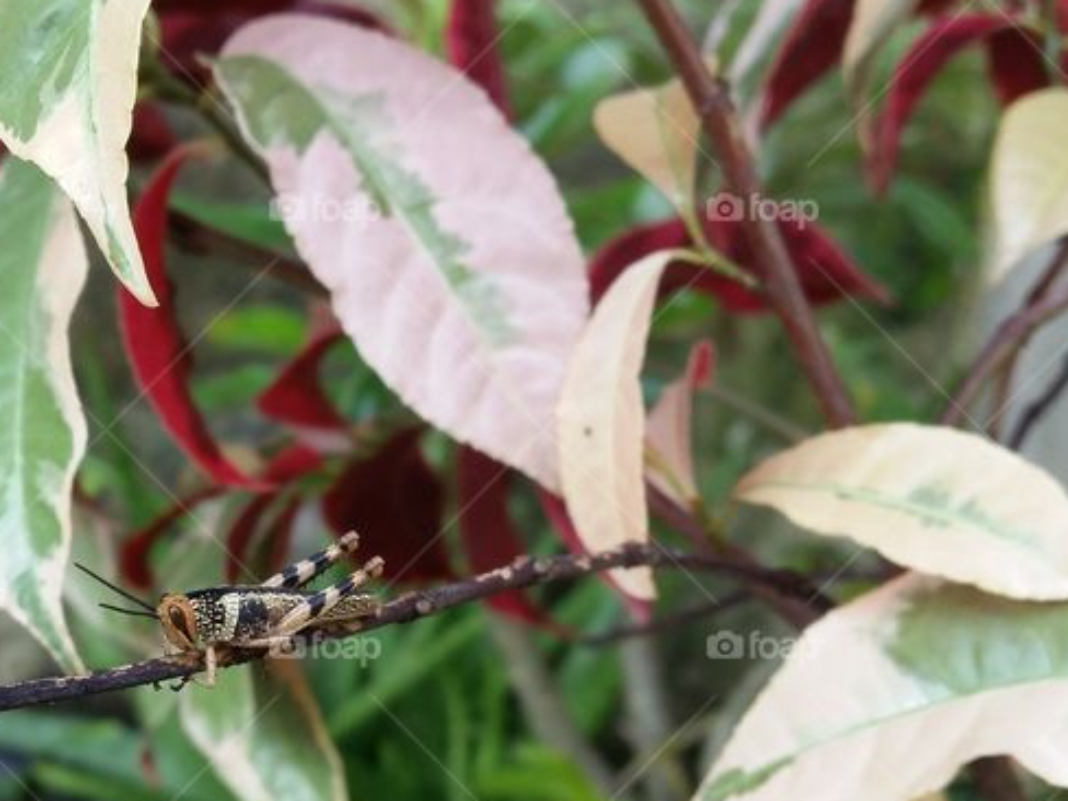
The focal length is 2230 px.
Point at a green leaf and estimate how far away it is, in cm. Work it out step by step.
Pixel: (9, 399)
Endpoints: (9, 163), (14, 618)
Apparent size = √((14 − 9)² + (618 − 163)²) = 455 px
True size ≈ 7.7 cm
Depth = focal length × true size / apparent size = 2230 × 7.7 / 455 = 37.7 cm
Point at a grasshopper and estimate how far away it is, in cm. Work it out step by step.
Pixel: (257, 607)
Endpoints: (101, 607), (384, 572)
Apparent size = √((384 − 101)² + (607 − 572)²) = 285 px
True size ≈ 3.8 cm
Depth = focal length × true size / apparent size = 2230 × 3.8 / 285 = 29.7 cm
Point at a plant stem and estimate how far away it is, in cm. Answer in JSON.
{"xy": [182, 664], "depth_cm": 28.6}
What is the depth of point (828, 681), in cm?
37.2
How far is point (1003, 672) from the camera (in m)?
0.368
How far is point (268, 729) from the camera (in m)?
0.453
